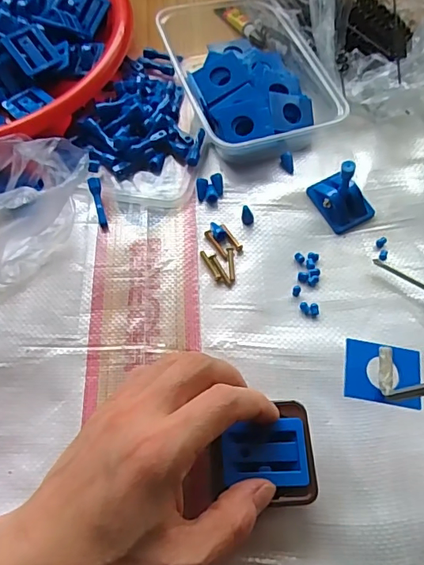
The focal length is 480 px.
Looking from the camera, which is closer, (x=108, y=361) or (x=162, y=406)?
(x=162, y=406)

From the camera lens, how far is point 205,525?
0.709 ft

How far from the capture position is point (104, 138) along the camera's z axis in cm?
38.7

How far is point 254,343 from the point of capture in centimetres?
31.5

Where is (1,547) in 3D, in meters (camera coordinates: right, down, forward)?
(-0.091, 0.114, 0.204)

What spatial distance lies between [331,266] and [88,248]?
178mm

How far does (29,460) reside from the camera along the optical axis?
0.917ft

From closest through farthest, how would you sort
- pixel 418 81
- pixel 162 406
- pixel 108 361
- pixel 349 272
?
1. pixel 162 406
2. pixel 108 361
3. pixel 349 272
4. pixel 418 81

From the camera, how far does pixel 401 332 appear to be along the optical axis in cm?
31.7

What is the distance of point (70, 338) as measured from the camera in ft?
1.045

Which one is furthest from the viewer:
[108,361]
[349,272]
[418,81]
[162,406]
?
[418,81]

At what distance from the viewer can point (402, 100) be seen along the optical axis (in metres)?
0.388

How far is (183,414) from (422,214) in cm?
24.8

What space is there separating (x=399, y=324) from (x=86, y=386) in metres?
0.208

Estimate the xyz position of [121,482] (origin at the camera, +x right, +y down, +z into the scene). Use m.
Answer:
(-0.038, 0.085, 0.202)

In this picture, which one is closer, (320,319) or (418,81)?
(320,319)

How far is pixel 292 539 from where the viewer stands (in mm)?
258

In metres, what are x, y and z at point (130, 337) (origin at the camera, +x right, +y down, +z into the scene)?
(-0.054, 0.036, 0.316)

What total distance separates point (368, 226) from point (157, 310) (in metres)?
0.169

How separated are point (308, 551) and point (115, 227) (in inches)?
9.76

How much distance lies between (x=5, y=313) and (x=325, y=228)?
23.8 cm

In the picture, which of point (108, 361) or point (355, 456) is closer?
point (355, 456)

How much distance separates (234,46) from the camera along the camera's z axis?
0.449 metres
